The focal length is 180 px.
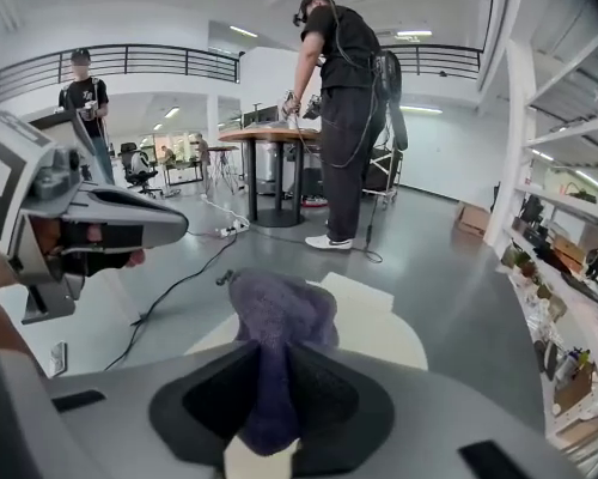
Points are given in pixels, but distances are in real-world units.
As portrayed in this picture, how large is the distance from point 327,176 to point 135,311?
1181 mm

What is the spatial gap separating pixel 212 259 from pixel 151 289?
38.9 cm

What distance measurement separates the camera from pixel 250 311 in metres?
0.10

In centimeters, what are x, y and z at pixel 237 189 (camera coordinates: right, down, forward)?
(-104.1, -86.9, 293.4)

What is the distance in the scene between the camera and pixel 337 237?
1.18 metres

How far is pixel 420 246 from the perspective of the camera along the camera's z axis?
1.42m

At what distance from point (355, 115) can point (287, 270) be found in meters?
0.90

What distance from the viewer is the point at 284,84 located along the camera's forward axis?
3.35 meters

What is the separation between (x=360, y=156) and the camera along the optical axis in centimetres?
94.7

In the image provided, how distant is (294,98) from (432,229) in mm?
1909

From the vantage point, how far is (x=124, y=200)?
123mm

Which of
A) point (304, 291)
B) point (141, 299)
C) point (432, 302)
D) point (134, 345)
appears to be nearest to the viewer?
point (304, 291)

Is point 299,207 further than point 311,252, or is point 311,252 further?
point 299,207

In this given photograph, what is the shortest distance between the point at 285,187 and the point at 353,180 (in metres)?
1.43

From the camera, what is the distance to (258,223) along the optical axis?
1582 millimetres

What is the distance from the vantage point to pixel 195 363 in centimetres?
6.1

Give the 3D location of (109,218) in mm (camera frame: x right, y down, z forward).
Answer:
(-128, -17, 83)

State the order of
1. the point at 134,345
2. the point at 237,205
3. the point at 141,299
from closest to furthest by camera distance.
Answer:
the point at 134,345
the point at 141,299
the point at 237,205

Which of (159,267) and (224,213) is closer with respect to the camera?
(159,267)

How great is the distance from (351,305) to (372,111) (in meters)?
1.02

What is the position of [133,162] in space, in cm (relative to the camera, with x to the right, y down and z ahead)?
(-287.1, -145.1, 228.8)

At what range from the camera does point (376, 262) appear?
113.3 cm

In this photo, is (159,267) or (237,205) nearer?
(159,267)
